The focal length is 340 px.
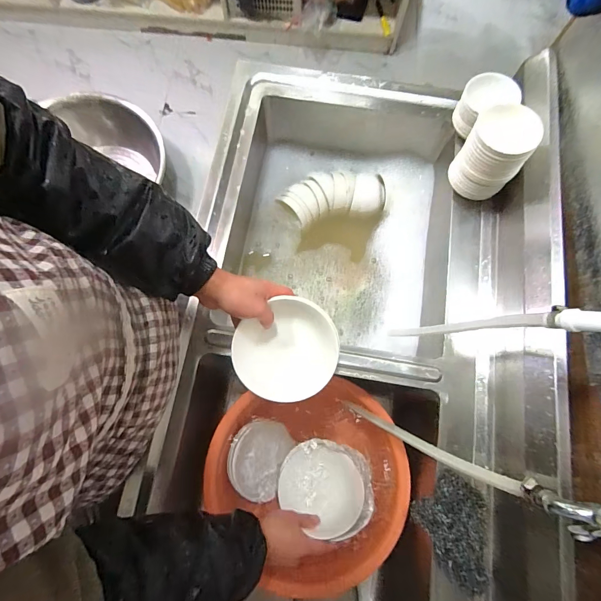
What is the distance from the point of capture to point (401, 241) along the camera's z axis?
0.817 meters

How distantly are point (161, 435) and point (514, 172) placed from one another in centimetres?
72.0

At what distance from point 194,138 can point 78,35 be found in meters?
0.772

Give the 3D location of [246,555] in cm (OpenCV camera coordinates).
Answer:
(-7.1, 33.3, 44.7)

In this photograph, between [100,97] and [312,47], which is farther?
[312,47]

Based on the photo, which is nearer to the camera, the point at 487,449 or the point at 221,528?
the point at 221,528

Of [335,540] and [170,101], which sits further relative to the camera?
[170,101]

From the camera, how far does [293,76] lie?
29.41 inches

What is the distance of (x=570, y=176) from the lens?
0.546m

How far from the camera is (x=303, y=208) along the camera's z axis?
2.756 ft

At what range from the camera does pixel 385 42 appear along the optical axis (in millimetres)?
1704

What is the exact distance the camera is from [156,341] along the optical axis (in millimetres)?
417

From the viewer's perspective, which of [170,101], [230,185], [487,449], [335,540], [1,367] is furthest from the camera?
[170,101]

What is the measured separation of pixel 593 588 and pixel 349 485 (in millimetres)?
344

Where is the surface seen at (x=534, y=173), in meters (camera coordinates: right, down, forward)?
(0.387, -0.210, 0.567)

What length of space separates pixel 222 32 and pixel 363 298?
1758 mm

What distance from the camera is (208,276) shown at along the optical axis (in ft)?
1.403

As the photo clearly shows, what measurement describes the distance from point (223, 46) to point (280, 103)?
143.8 cm

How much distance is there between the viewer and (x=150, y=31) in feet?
5.601

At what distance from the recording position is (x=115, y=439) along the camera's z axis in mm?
394

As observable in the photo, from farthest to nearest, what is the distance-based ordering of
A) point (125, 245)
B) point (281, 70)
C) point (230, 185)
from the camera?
point (281, 70) → point (230, 185) → point (125, 245)

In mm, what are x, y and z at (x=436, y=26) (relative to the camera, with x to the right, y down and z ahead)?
(730, -1470, 1833)

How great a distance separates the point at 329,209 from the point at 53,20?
1.877 m
